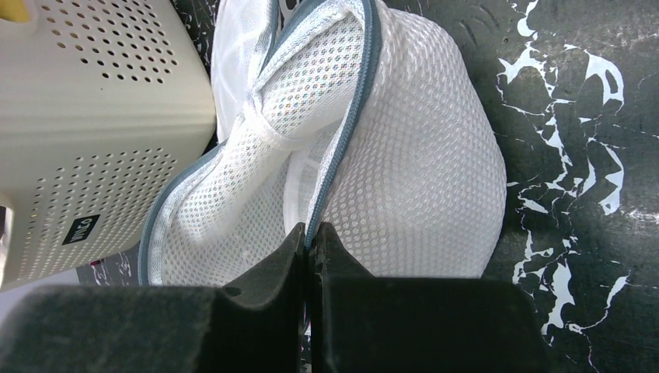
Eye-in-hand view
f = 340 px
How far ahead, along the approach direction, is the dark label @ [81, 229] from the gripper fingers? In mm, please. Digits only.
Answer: 100
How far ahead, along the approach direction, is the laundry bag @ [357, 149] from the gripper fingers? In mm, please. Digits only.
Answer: 10
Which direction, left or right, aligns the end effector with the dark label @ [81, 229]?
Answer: left
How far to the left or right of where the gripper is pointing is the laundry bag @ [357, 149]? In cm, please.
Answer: right 1.9
